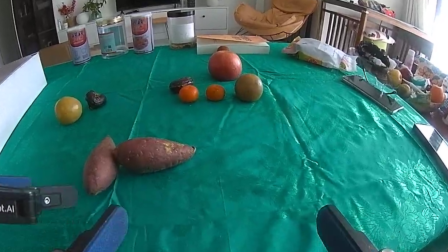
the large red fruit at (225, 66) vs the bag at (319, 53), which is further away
The bag.

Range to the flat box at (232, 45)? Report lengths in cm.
Approx. 57.1 cm.

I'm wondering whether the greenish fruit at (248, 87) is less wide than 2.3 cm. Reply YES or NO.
NO.

